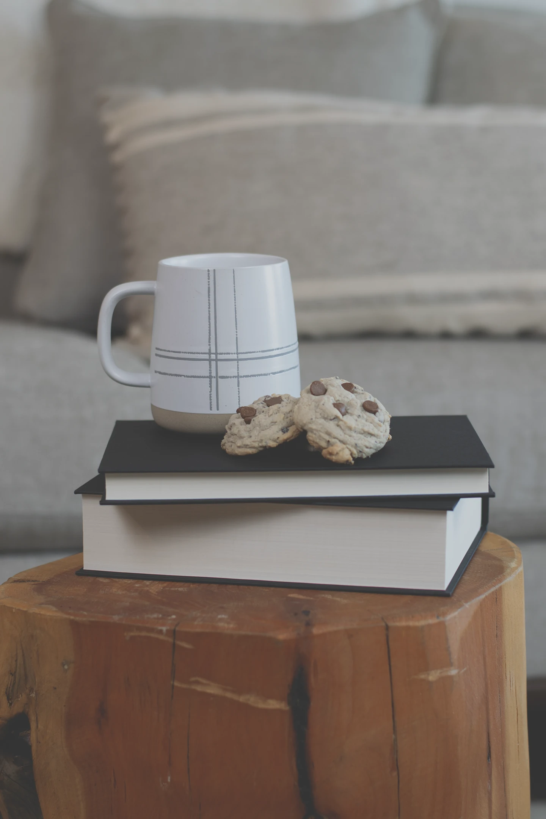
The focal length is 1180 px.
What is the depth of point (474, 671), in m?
0.68
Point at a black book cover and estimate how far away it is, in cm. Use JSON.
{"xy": [295, 454], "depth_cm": 70.0}
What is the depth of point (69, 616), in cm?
67.7
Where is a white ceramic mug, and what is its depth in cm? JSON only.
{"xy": [212, 336], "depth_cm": 72.4}
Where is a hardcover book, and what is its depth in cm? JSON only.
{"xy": [289, 540], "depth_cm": 68.9}
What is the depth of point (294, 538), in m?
0.69
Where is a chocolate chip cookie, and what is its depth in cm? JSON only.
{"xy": [342, 419], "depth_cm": 67.5}
